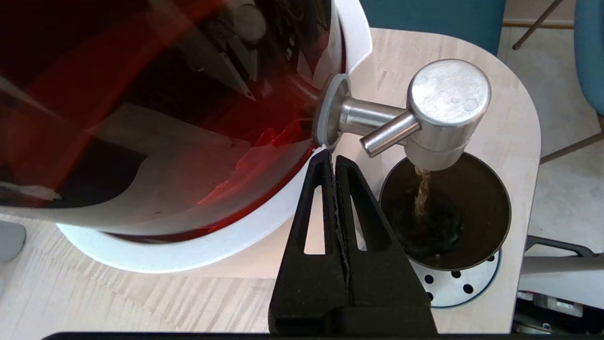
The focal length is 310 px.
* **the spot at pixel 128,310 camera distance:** 0.419 m.
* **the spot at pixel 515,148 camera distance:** 0.345 m.
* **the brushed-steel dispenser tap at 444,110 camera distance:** 0.100 m.
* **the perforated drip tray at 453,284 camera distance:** 0.278 m.
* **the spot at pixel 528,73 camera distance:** 1.042 m.
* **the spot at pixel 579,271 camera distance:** 0.674 m.
